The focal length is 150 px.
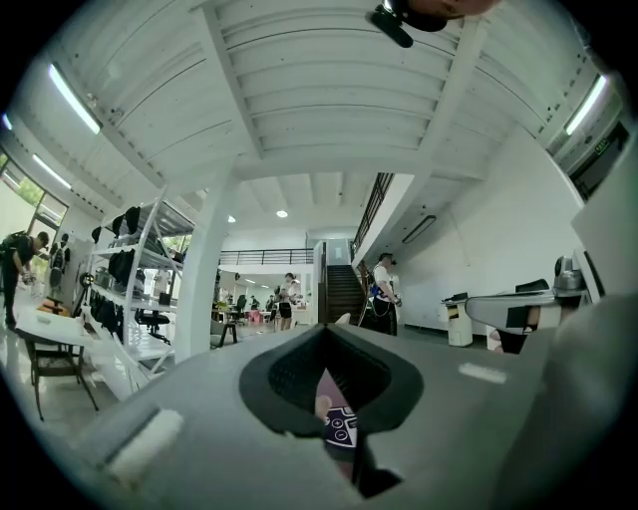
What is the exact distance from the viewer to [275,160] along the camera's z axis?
151.0cm

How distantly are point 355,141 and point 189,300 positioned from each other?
90.30 inches

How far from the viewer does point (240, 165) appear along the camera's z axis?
5.000 ft

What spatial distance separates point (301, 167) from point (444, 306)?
2.850 meters

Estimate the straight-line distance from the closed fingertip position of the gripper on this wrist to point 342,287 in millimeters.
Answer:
4985

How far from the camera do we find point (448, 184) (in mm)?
1963

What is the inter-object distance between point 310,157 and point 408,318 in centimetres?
488.3

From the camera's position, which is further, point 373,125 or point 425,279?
point 425,279

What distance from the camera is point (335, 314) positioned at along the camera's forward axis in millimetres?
4230

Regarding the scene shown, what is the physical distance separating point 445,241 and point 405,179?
1.744 metres

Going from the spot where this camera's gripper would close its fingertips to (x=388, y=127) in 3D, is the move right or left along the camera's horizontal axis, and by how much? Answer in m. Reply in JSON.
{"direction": "right", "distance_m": 0.723}

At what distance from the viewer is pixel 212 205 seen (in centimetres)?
129.0

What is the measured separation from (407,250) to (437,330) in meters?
2.358

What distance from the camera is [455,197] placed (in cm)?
219.8

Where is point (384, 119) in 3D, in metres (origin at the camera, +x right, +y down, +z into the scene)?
(0.661, -1.383, 1.207)

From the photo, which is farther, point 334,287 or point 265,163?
point 334,287

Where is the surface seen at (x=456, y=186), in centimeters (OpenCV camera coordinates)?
(232.8, -110.3, 196.1)

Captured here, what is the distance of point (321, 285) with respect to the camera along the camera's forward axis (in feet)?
9.647

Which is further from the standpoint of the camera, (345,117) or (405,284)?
(405,284)

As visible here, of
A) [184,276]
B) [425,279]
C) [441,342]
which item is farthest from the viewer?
[425,279]

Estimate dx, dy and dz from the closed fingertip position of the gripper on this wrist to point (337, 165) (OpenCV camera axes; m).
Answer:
(0.175, -1.017, 1.461)

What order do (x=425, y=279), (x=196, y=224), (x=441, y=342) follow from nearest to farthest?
(x=196, y=224)
(x=441, y=342)
(x=425, y=279)

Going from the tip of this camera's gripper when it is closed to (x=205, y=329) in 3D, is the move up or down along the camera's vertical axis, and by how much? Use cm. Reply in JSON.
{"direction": "down", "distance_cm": 64.5}

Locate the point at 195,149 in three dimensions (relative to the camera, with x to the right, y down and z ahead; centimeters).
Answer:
(-162.6, -130.8, 138.7)

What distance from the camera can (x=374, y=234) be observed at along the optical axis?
3.620m

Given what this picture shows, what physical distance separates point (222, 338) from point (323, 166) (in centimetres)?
209.1

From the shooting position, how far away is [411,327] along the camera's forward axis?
372.3cm
